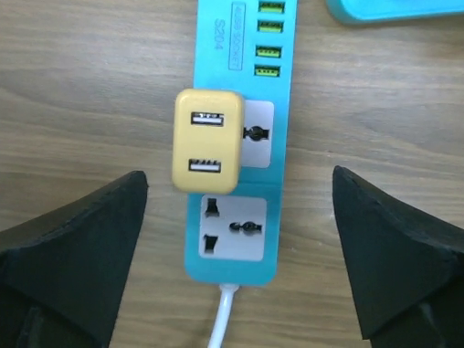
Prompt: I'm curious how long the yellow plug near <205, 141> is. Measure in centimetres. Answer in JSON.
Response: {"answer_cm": 3.9}

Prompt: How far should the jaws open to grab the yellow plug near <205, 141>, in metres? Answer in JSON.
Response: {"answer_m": 0.026}

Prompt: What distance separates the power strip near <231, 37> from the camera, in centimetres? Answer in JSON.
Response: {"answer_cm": 17.9}

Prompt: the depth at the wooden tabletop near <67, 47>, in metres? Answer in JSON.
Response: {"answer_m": 0.208}

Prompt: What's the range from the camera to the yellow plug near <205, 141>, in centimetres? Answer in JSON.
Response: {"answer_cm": 13.7}

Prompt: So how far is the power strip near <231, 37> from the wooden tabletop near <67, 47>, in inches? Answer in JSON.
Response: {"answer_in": 4.0}

